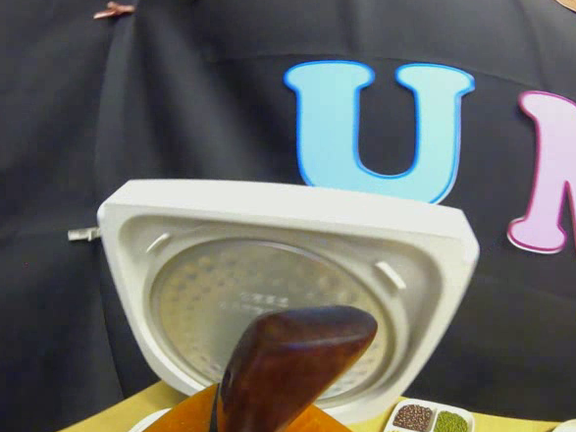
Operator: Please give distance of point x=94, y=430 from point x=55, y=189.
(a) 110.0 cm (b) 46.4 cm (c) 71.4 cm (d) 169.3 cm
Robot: (c) 71.4 cm
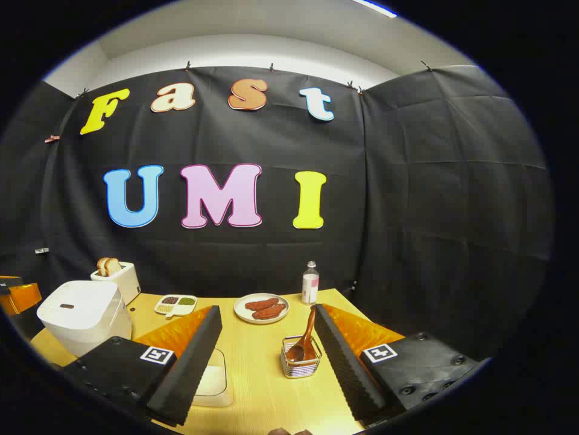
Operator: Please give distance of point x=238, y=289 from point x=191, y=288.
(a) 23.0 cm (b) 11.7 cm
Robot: (a) 23.0 cm
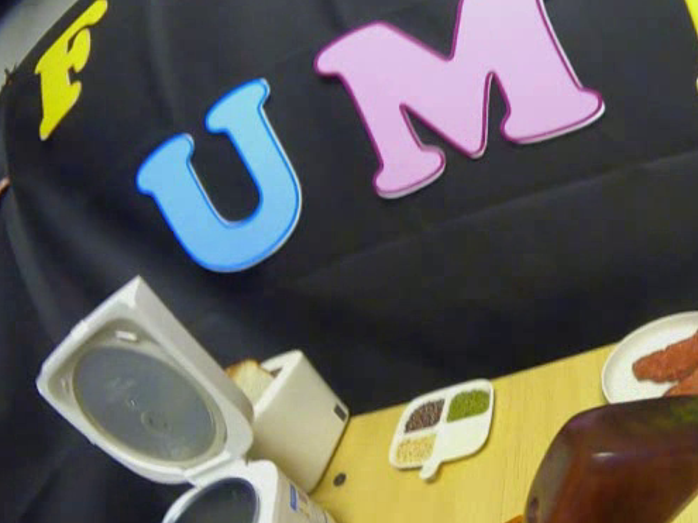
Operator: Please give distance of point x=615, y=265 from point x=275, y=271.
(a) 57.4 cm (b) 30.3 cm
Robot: (a) 57.4 cm
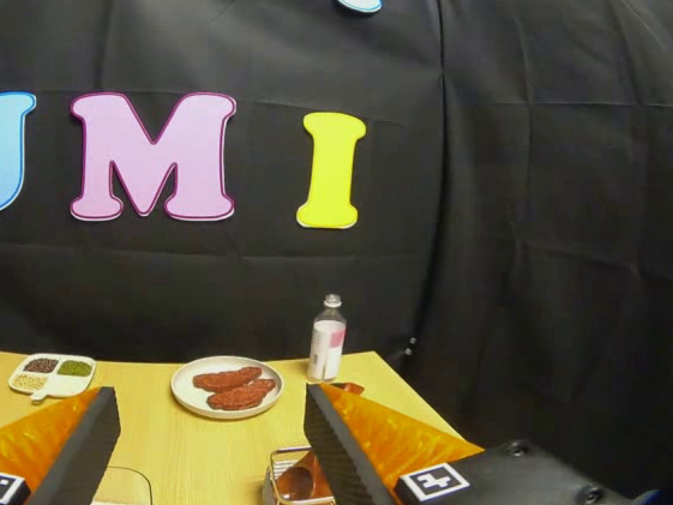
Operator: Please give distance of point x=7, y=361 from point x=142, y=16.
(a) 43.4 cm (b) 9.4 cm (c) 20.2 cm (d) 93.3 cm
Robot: (d) 93.3 cm
